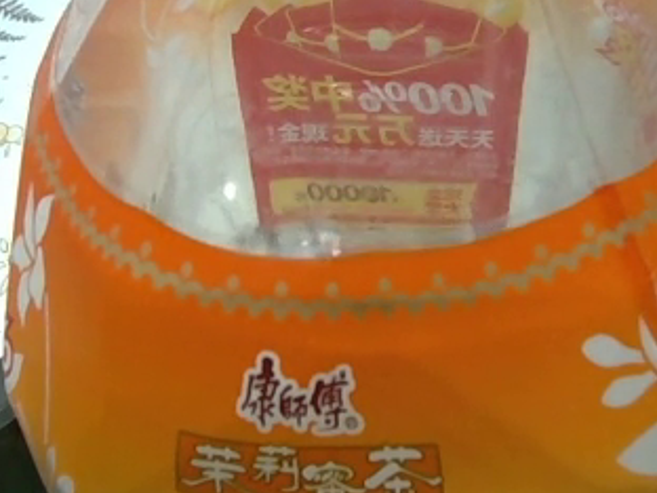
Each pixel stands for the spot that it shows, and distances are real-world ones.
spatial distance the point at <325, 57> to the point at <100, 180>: 0.02m.
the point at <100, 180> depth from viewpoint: 0.07m.
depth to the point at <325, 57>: 0.06m.
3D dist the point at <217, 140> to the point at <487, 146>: 0.02m.
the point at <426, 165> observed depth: 0.06m.
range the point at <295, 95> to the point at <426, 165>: 0.01m.
